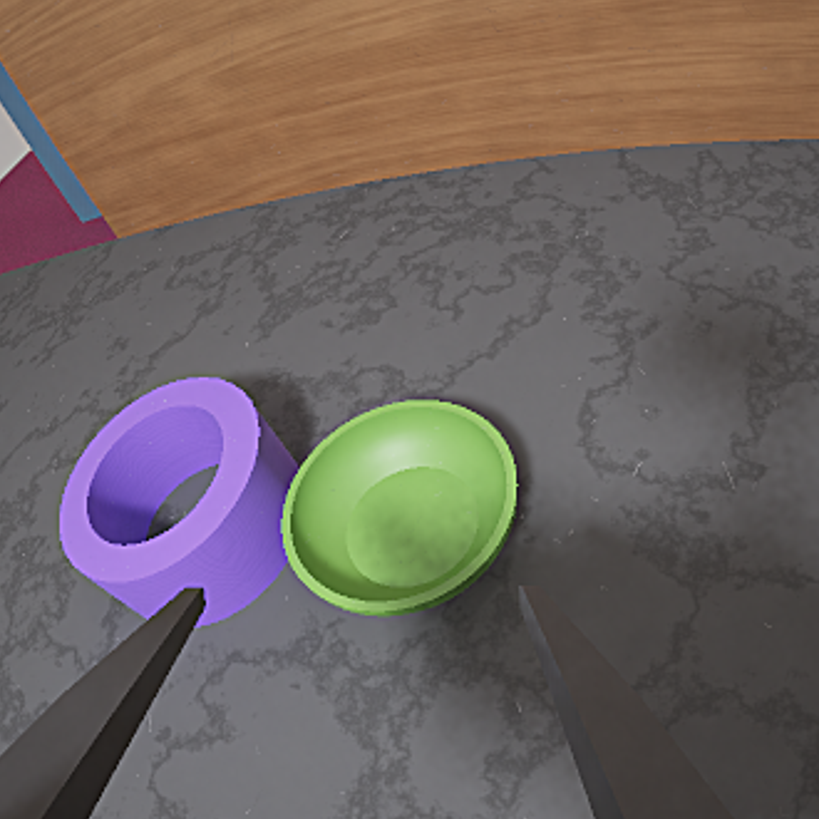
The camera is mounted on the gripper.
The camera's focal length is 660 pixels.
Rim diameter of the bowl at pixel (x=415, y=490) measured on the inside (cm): 9.0
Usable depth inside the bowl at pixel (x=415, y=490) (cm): 2.2
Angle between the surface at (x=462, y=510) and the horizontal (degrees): 1
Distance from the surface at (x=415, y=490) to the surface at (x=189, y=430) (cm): 11.9
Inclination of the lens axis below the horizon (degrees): 46
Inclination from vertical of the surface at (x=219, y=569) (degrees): 0
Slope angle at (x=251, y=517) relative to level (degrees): 90
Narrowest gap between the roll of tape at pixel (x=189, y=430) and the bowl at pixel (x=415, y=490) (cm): 0.4
